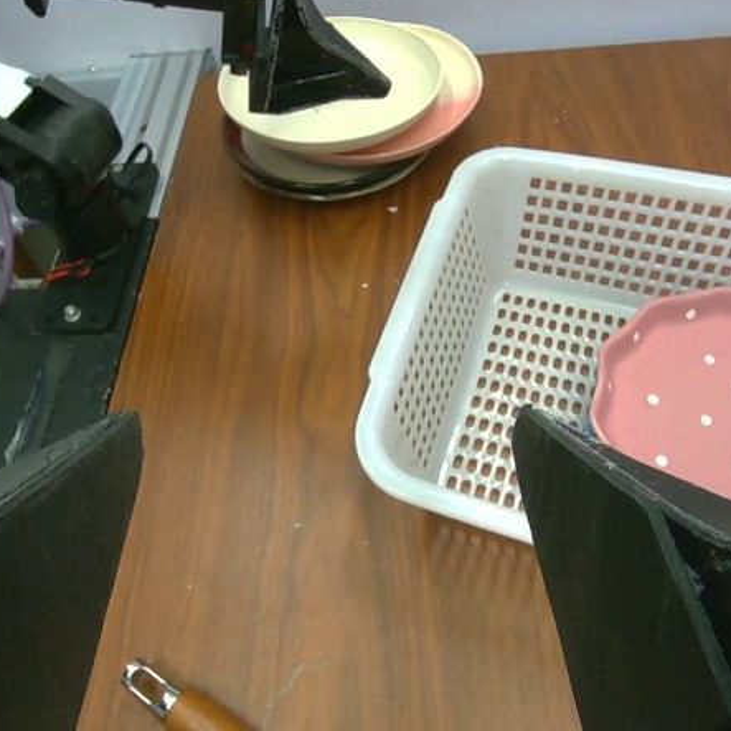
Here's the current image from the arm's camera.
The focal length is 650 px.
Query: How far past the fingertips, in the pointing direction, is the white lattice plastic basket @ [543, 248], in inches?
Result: 11.0 inches.
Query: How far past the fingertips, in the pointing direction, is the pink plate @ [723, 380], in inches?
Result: 6.4 inches.
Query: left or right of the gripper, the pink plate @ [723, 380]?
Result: Right.
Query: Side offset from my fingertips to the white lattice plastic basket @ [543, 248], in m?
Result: Right by 0.157 metres.
